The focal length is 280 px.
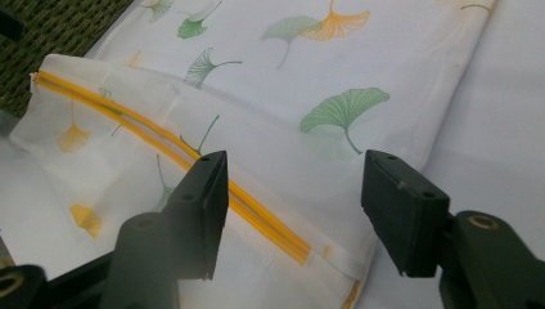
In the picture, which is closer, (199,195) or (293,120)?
(199,195)

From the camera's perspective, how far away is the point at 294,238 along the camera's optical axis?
0.152 metres

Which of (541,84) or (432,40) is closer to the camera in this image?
(541,84)

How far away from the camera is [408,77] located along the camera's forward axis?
174 mm

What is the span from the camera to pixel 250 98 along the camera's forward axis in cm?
21.9

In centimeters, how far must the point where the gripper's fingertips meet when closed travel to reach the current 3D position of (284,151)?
7.2

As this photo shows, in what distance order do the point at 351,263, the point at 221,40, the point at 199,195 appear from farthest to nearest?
the point at 221,40
the point at 351,263
the point at 199,195

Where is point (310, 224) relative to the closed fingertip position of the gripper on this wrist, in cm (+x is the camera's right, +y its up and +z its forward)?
(1.2, -3.2, 4.1)

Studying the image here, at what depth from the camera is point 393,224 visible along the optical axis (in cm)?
7.8

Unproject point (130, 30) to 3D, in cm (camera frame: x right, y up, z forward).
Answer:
(-18.4, 16.1, 36.0)

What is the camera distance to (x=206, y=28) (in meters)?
0.292

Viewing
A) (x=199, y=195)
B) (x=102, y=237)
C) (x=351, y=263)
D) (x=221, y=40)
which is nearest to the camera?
(x=199, y=195)

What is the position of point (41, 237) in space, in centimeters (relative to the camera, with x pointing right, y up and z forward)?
(-20.1, -7.3, 24.2)

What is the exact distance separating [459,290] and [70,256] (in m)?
0.258

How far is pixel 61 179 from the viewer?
0.270m

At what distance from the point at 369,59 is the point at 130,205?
207 millimetres

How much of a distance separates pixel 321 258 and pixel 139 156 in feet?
0.576

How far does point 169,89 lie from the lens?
0.840ft

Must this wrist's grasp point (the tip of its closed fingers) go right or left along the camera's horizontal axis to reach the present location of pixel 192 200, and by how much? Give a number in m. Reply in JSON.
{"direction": "left", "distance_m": 0.029}

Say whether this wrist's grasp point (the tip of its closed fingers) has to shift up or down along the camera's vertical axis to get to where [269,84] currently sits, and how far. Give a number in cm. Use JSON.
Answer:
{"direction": "up", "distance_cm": 6.1}

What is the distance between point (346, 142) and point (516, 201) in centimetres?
8.4

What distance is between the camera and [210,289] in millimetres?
159

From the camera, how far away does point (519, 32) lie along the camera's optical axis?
16.0 cm

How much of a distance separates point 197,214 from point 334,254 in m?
0.094

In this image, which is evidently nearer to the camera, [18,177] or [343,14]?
[343,14]

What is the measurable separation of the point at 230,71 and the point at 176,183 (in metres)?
0.108

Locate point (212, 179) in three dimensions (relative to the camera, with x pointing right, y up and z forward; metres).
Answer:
(-0.018, -0.008, 0.085)
